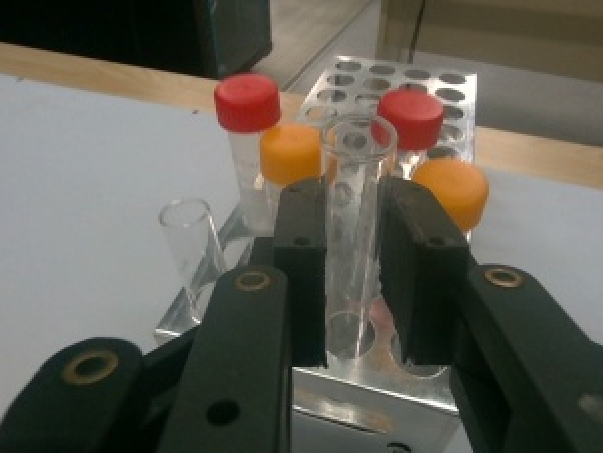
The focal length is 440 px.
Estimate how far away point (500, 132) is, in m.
0.43
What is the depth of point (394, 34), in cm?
142.5
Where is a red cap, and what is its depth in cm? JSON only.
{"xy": [246, 98], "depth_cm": 13.5}
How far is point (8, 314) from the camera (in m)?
0.23
